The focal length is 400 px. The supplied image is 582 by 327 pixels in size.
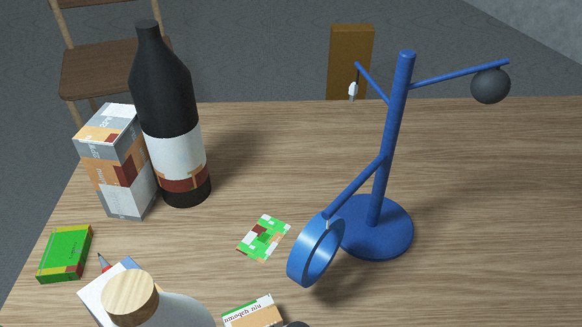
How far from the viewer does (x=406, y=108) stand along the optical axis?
931 mm

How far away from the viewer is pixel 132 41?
1.766 meters

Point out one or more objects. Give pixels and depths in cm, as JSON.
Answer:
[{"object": "bottle", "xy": [169, 119], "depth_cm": 57.4}, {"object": "box", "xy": [118, 161], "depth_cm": 58.4}, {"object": "card", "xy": [263, 238], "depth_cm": 65.0}]

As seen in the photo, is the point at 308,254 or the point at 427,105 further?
the point at 427,105

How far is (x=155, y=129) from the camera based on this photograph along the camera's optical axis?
1.916 ft

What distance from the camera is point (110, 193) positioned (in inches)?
25.09

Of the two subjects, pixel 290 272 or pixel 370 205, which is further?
pixel 370 205

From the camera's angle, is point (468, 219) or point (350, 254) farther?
point (468, 219)

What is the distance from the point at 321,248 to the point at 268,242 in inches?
4.24

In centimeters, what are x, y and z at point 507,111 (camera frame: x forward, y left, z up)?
(92.0, -49.7, 11.8)

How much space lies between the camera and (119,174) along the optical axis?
602 millimetres

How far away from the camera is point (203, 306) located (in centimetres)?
31.1

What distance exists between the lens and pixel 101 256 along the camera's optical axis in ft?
2.006

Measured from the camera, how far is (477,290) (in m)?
0.582

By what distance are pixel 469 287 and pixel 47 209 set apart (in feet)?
5.413

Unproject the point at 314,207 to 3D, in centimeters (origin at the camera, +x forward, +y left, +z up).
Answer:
(70.1, -4.1, -7.7)

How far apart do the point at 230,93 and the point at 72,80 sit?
3.051ft
